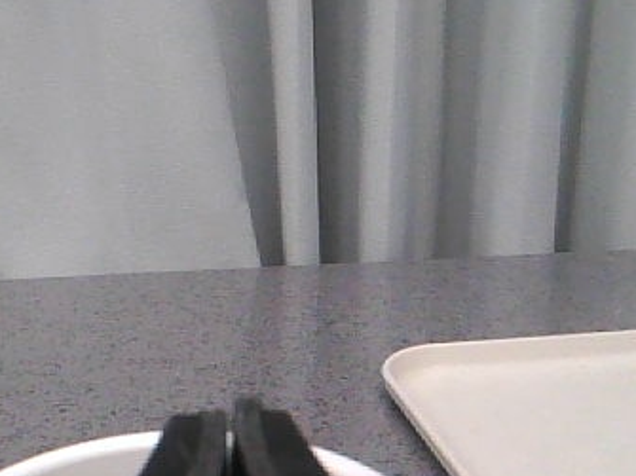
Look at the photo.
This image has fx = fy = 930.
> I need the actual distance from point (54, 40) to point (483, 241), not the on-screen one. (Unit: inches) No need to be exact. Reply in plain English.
Between point (54, 40) and point (483, 241), the distance is 13 inches.
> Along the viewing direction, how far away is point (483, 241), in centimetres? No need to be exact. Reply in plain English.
In this image, the depth of point (483, 241) is roughly 69 centimetres.
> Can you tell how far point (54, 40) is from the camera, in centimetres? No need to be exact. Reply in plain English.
The camera is separated from point (54, 40) by 59 centimetres.
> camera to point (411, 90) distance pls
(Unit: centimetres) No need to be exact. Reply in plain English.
Point (411, 90) sits 66 centimetres from the camera.
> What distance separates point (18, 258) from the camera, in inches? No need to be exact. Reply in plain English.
The camera is separated from point (18, 258) by 24 inches.
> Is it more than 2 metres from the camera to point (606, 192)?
No.
